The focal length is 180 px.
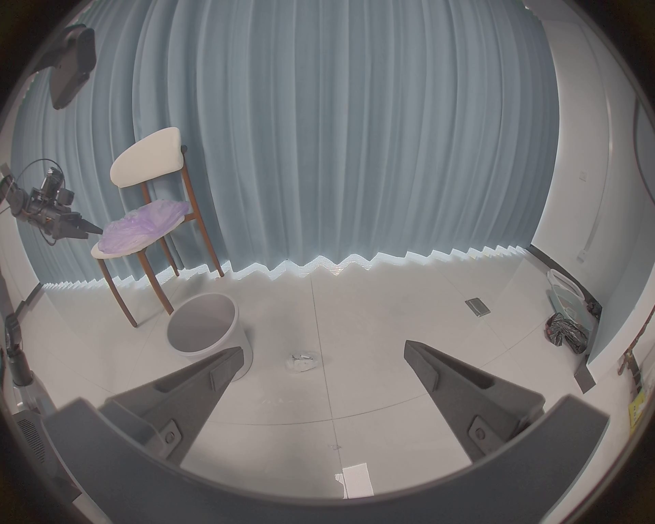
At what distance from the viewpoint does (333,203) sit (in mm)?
802

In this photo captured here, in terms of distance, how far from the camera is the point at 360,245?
0.972 m

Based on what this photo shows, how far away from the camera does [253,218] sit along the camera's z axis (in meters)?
0.817

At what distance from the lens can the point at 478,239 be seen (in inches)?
39.08

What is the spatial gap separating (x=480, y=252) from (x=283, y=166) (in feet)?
4.894

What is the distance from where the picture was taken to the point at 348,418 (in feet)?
1.355

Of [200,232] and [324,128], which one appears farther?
[200,232]

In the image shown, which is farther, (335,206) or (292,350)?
(335,206)

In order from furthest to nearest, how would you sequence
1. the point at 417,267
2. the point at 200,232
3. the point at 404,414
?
the point at 417,267, the point at 200,232, the point at 404,414

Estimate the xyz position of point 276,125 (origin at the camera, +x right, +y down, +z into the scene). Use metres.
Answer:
(-0.205, -0.564, 0.602)

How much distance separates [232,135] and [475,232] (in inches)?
58.06

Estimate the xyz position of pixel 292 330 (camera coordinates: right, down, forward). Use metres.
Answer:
(-0.134, 0.272, 0.675)

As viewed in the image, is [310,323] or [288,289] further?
[288,289]

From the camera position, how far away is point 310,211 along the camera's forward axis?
32.88 inches

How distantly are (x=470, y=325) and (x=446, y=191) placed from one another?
2.247ft

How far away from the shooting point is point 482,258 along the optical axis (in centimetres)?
107.0

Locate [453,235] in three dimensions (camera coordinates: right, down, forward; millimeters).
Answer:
(806, -168, 961)

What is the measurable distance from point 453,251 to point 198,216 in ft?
5.283

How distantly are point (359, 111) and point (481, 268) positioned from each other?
4.006ft

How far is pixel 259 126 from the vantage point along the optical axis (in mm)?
569

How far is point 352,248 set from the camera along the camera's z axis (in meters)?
0.985

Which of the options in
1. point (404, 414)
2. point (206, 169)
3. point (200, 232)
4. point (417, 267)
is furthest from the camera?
point (417, 267)

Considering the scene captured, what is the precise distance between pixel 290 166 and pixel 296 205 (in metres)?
0.178
